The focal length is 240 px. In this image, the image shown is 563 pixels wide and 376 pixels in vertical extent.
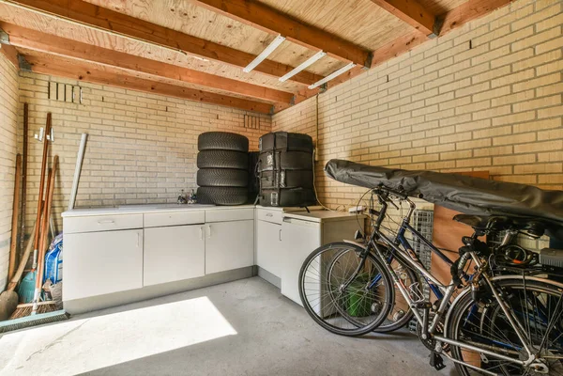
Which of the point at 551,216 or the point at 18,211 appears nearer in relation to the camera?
the point at 551,216

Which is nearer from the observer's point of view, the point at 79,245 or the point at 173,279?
the point at 79,245

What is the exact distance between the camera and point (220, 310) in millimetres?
2621

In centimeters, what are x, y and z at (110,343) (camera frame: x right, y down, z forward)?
(-144, 131, 206)

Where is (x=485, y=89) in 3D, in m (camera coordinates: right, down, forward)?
(1.66, -0.80, 1.99)

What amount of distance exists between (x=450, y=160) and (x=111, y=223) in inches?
137

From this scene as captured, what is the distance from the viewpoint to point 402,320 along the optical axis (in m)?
2.02

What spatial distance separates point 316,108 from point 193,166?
222 cm

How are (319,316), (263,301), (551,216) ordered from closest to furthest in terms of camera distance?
(551,216) < (319,316) < (263,301)

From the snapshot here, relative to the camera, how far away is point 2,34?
238cm

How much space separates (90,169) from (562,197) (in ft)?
15.1

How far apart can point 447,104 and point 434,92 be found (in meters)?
0.18

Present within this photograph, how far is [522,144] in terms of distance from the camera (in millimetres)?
1829

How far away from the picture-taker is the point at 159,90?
3750 mm

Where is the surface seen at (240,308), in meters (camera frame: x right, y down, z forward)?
(-0.44, 1.31, 2.66)

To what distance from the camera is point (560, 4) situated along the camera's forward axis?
65.6 inches

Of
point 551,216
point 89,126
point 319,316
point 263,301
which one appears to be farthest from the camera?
point 89,126

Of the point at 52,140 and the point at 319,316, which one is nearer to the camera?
the point at 319,316

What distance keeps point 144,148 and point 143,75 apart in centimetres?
104

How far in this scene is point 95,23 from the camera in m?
2.19

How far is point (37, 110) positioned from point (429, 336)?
480cm

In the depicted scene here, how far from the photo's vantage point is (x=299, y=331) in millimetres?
2238

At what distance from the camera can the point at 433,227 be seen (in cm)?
219
